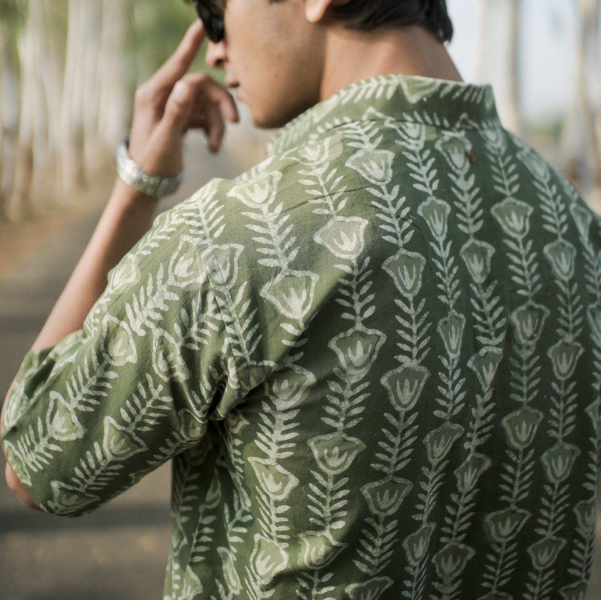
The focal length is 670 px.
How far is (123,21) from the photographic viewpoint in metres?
19.6

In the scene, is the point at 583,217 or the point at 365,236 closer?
the point at 365,236

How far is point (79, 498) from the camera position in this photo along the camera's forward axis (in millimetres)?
996

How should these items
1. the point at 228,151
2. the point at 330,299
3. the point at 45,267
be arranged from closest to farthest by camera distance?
the point at 330,299 → the point at 45,267 → the point at 228,151

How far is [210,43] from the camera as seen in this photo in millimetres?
1309

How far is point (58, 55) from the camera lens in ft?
60.7

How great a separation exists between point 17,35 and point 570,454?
11.3m

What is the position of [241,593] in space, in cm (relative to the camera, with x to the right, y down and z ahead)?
(-9, 45, 103)

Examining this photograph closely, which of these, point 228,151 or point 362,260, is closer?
point 362,260

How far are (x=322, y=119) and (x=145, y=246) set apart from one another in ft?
1.15

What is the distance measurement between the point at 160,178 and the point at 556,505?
93 cm

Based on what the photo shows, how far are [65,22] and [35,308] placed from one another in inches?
539

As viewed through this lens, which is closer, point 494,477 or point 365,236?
point 365,236

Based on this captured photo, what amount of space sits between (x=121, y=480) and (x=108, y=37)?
19760 millimetres

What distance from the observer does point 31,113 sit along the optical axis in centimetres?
1101

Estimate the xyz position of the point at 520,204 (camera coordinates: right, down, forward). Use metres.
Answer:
(0.34, -0.15, 1.03)

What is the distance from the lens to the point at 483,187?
3.32 ft

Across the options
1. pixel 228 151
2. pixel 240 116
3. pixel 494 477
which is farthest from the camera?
pixel 228 151

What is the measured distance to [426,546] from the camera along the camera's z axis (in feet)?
3.31

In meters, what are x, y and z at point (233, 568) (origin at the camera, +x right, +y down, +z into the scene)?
(-0.10, 0.41, 1.03)

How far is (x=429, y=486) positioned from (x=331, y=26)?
720mm

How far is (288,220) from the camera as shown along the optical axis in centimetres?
85

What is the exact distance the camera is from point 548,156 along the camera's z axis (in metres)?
23.0
